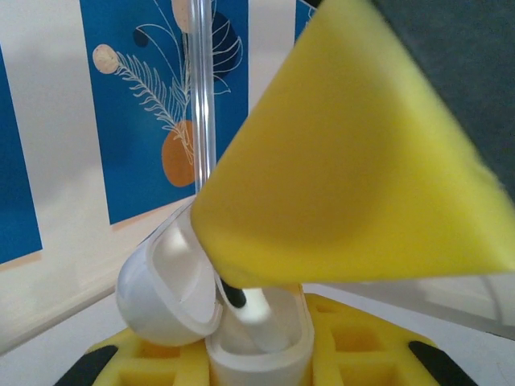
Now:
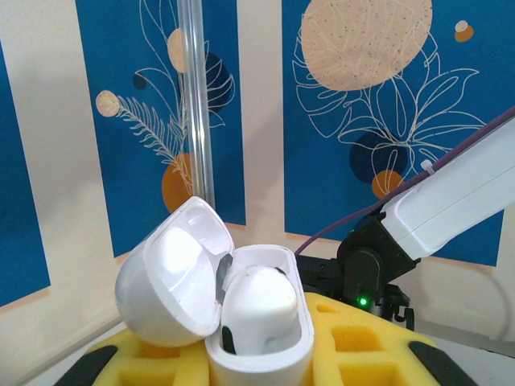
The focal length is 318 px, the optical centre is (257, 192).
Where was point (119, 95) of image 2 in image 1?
[118, 51]
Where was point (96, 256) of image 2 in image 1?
[92, 221]
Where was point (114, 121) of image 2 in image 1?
[113, 79]
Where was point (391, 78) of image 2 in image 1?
hidden
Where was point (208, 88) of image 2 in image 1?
[214, 52]
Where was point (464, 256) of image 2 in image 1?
hidden
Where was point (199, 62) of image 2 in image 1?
[206, 22]
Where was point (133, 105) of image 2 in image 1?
[134, 64]
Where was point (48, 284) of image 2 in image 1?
[40, 248]
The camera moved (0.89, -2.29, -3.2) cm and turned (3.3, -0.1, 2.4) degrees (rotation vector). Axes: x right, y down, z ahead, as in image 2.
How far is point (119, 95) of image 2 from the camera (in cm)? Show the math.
Match in image 1: (118, 51)
Lens distortion: small
Corrected for the turn = (118, 51) rotated by (-3.3, 0.1, -2.4) degrees = (117, 78)
Shift in y = 78 - 95 = -17 px
Pixels from centre = 78 - 192 = -114 px
Depth = (focal length × move down - pixels from centre × move ahead) / shift = (318 × (-2.29) - (-114) × (-3.2)) / (-17) = (-728.22 - 364.8) / (-17) = -1093.02 / (-17) = 64.3 cm
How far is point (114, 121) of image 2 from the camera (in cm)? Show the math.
Match in image 1: (113, 79)
Lens distortion: small
Corrected for the turn = (113, 79) rotated by (-3.3, 0.1, -2.4) degrees = (112, 105)
Shift in y = 105 - 121 = -16 px
Pixels from centre = 105 - 192 = -87 px
Depth = (focal length × move down - pixels from centre × move ahead) / shift = (318 × (-2.29) - (-87) × (-3.2)) / (-16) = (-728.22 - 278.4) / (-16) = -1006.62 / (-16) = 62.9 cm
